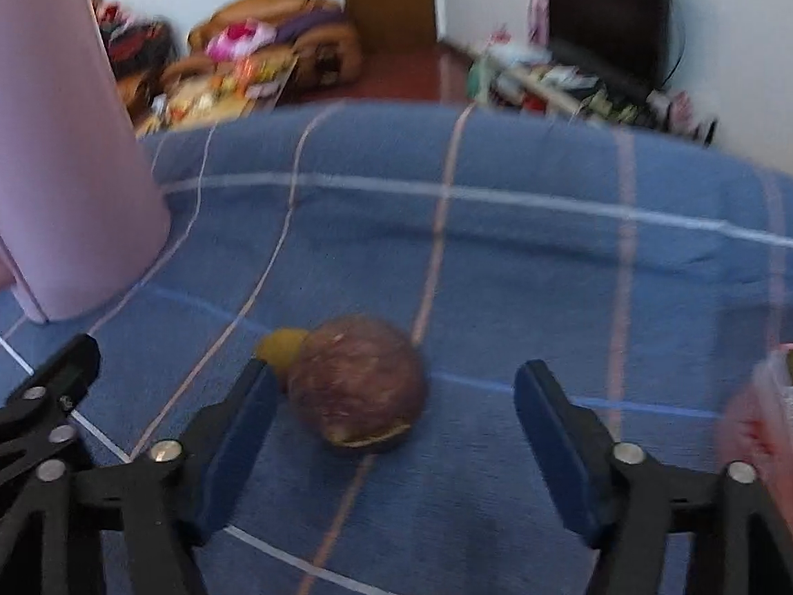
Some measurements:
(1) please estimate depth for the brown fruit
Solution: 12.7 centimetres
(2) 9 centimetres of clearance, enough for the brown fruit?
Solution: yes
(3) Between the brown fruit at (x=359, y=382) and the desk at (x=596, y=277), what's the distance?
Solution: 12.0 centimetres
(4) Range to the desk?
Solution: 17.9 centimetres
